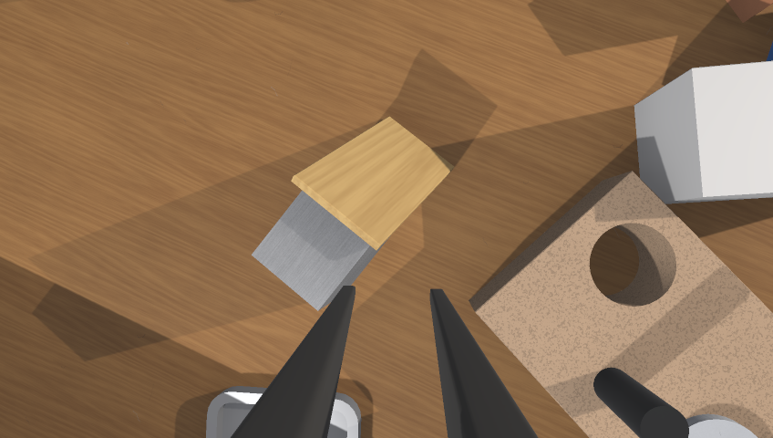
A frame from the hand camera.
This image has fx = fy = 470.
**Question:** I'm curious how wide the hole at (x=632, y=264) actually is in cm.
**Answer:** 5 cm

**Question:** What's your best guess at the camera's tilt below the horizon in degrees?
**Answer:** 84°

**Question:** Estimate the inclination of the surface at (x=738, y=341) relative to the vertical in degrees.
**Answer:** 90°

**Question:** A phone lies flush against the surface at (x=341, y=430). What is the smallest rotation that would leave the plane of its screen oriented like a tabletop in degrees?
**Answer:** 0°

